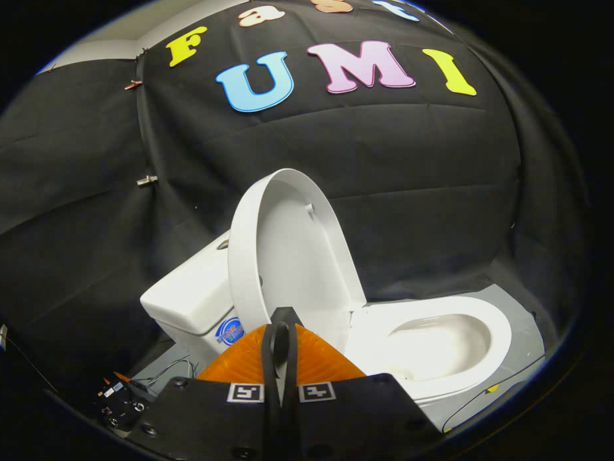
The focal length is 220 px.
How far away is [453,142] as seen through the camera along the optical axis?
64.9 centimetres

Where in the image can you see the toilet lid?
(283,255)

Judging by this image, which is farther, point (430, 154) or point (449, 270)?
point (449, 270)

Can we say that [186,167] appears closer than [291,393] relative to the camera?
No

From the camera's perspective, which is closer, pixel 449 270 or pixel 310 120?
pixel 310 120

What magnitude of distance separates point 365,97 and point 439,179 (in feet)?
1.504

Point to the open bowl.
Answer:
(439, 344)

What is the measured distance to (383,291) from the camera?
3.302 ft

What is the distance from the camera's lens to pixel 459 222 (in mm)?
784

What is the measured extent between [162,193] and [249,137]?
61.2 centimetres

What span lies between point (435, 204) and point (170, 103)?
1.347 metres

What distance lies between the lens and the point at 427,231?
835 mm

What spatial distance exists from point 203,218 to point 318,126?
769mm

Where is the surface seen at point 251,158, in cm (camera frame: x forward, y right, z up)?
(83.5, -22.3, 34.6)

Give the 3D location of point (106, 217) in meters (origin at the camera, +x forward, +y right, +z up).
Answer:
(0.686, -0.922, 0.084)

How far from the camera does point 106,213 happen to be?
68.7 centimetres

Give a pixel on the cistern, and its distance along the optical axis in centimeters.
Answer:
(188, 301), 22.8 centimeters

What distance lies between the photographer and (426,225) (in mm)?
824

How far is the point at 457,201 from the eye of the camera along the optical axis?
2.456ft

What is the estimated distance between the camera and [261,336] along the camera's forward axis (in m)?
0.119
